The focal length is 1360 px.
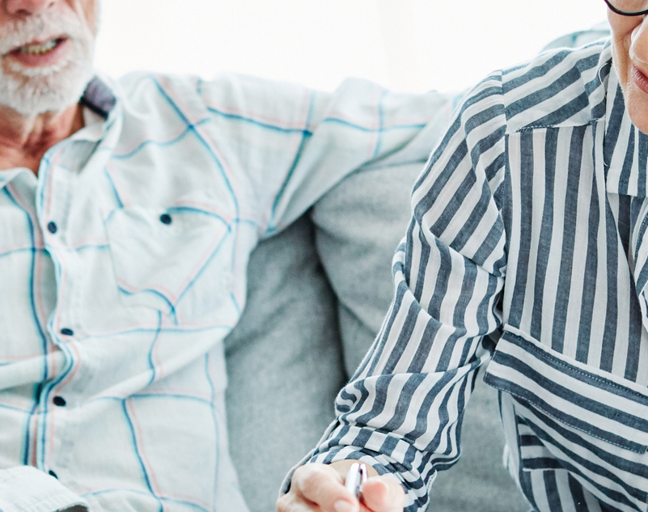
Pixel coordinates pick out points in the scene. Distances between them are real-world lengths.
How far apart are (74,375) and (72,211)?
0.24 m

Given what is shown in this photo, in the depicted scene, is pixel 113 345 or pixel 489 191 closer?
pixel 489 191

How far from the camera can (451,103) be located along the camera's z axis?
2009 millimetres

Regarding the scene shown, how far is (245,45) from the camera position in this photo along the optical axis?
2409 millimetres

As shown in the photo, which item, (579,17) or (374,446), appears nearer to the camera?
(374,446)

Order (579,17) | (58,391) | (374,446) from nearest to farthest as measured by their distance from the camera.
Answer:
(374,446)
(58,391)
(579,17)

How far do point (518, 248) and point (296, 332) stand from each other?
618mm

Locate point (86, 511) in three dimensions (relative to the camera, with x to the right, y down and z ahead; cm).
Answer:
(-29, 31, 164)

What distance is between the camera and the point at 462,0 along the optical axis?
7.73 ft

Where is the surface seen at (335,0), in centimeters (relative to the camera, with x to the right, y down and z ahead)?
(2, -45, 238)

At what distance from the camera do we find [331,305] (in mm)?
2018

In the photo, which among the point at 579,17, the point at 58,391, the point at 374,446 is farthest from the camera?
the point at 579,17

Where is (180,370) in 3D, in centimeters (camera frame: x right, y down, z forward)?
(-20, 16, 184)

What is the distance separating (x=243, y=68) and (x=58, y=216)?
2.13 feet

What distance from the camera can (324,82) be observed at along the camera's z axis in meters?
2.43

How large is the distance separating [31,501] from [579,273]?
0.70 m

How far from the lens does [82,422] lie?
5.76 feet

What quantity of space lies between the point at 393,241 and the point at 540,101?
1.67 feet

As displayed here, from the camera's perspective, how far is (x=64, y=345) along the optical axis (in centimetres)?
178

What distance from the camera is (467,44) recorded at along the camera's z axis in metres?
2.37

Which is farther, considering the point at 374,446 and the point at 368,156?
the point at 368,156

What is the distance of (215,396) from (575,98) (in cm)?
71

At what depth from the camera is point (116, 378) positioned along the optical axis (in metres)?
1.81
